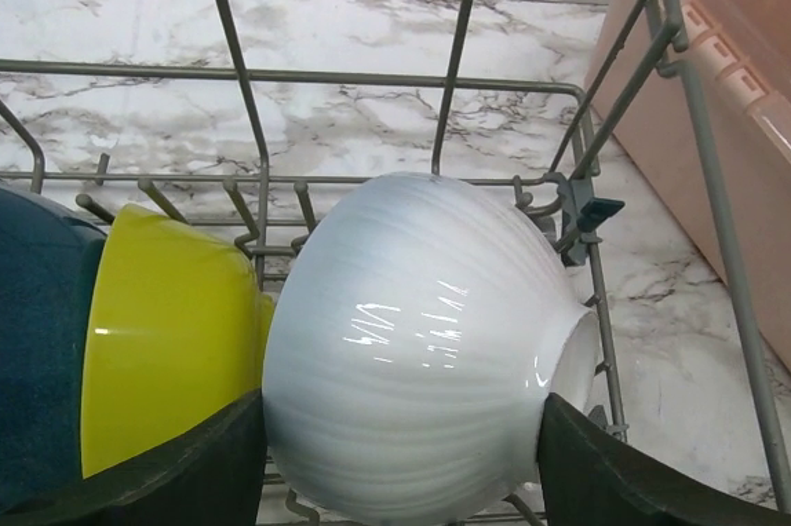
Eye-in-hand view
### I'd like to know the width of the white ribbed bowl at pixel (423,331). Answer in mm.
73 mm wide.

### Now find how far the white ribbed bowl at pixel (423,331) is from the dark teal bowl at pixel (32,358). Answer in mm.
Around 102 mm, point to point.

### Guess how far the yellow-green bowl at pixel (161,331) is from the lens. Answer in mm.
Approximately 157 mm.

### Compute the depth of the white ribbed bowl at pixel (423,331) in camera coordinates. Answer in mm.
Approximately 129 mm.

